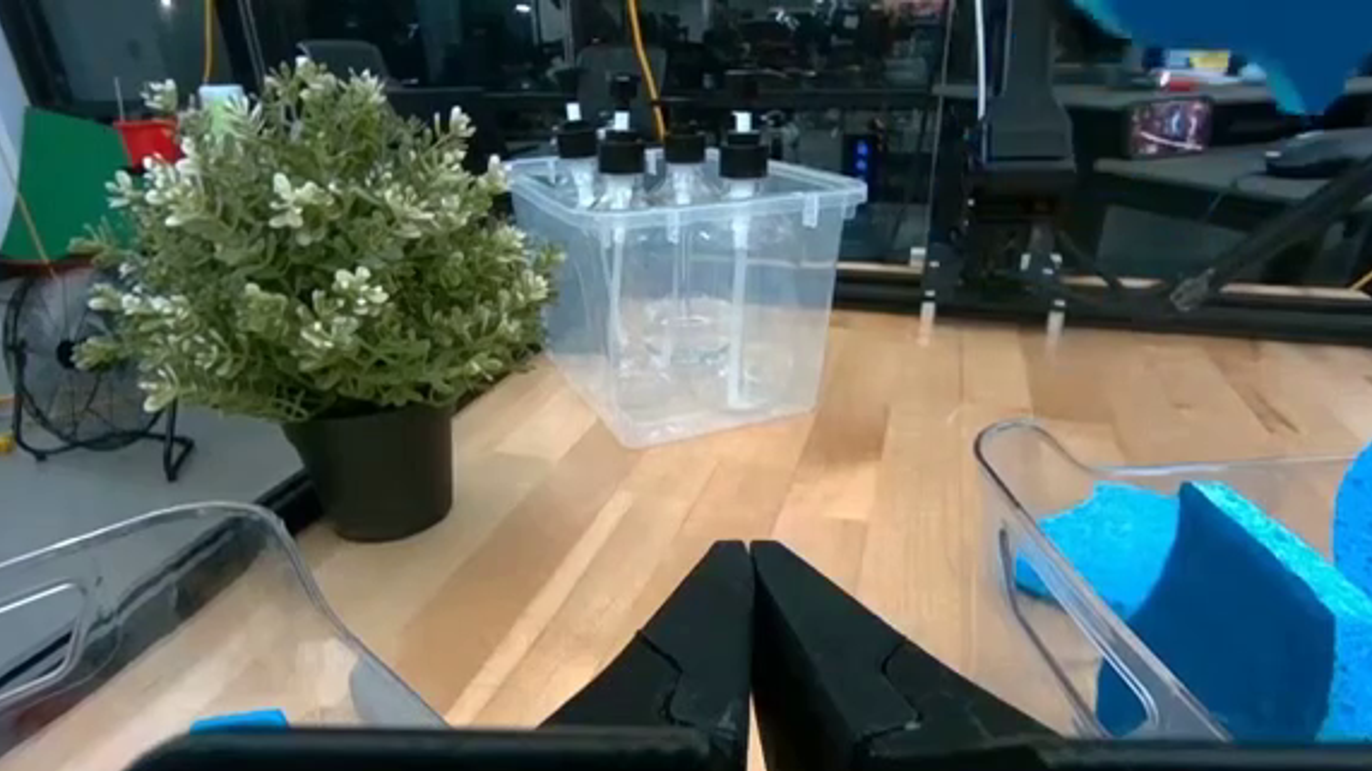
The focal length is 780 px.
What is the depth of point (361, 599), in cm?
36.3
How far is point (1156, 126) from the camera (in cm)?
120.8
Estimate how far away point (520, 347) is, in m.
0.364
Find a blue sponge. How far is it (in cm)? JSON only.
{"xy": [1255, 620], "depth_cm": 19.8}
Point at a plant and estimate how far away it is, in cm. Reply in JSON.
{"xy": [330, 291], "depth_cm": 30.1}
